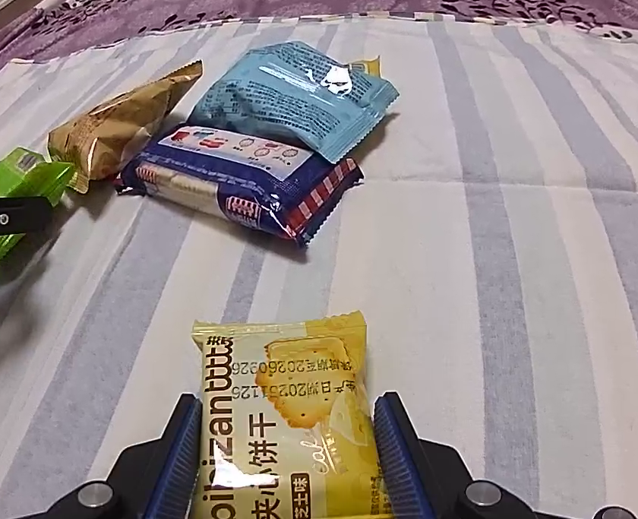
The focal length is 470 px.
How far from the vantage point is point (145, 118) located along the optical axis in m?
0.251

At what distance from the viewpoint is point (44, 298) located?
200mm

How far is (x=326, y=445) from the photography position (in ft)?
0.356

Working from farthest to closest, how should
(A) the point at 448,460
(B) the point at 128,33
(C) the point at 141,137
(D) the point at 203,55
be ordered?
(B) the point at 128,33 > (D) the point at 203,55 > (C) the point at 141,137 > (A) the point at 448,460

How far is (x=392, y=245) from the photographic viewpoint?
0.629ft

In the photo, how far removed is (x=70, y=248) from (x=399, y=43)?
11.70 inches

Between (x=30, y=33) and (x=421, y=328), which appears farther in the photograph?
(x=30, y=33)

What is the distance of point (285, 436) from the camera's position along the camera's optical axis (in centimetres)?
11.0

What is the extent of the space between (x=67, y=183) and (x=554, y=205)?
0.249 m

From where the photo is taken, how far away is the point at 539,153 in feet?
0.732

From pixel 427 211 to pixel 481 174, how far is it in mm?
39

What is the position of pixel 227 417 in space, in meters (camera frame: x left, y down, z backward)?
(0.023, 0.040, -0.113)

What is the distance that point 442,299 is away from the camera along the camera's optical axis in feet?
0.558

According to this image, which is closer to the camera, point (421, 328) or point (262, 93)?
point (421, 328)

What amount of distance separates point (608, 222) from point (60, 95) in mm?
472

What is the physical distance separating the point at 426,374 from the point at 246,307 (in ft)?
0.242

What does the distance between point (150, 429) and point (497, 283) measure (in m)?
0.139

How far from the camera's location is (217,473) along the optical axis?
0.336 feet

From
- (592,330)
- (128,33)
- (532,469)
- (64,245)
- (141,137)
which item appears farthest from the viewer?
(128,33)

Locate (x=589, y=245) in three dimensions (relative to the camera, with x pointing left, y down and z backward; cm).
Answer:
(-11.7, -0.8, -17.7)

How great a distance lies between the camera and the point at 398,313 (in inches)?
6.64

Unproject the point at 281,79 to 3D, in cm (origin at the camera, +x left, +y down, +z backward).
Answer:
(1.9, -9.5, -23.3)
